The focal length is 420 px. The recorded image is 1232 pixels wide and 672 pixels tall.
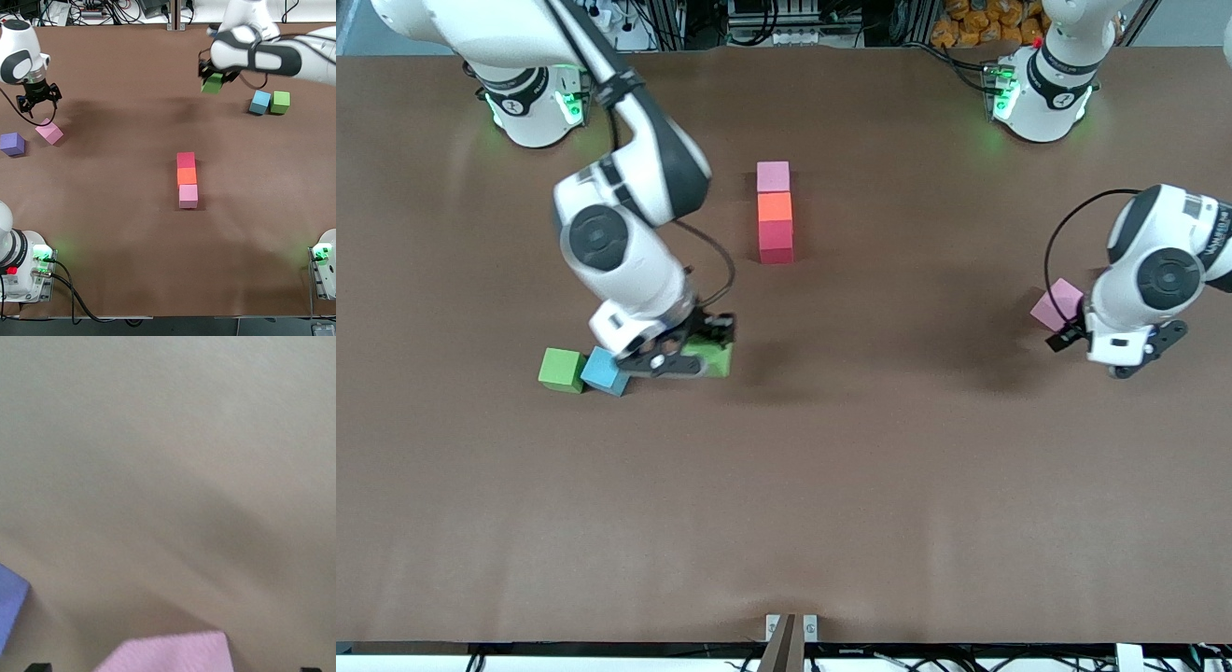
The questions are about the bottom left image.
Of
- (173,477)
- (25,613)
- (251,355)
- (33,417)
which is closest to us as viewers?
(251,355)

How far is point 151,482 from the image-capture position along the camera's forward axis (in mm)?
216

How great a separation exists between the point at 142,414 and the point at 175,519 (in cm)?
5.5

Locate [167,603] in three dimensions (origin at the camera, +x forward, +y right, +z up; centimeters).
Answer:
(22.4, 0.0, -5.4)

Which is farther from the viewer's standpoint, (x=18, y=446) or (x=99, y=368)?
(x=18, y=446)

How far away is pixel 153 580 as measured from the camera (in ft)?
0.736

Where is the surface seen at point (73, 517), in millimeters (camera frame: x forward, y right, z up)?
(233, -51, -8)

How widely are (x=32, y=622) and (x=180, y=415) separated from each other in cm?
15.3

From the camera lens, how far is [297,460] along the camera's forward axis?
190 mm

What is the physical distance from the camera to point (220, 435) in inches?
7.89

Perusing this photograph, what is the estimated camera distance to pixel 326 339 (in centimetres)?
17.9

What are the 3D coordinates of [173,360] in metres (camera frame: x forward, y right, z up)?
(0.202, 0.003, 0.068)

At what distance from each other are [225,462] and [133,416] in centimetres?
5.2

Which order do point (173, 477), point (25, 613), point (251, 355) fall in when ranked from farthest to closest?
1. point (25, 613)
2. point (173, 477)
3. point (251, 355)

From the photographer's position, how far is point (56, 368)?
223 millimetres

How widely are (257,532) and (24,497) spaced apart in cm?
13.2

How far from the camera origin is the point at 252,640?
8.32 inches

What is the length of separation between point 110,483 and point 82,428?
0.032m

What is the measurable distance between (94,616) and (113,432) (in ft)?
0.342

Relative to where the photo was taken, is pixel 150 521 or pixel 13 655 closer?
pixel 150 521

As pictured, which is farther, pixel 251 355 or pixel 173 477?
pixel 173 477

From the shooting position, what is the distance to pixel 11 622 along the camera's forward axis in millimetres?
254

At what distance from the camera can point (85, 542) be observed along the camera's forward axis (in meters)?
0.234
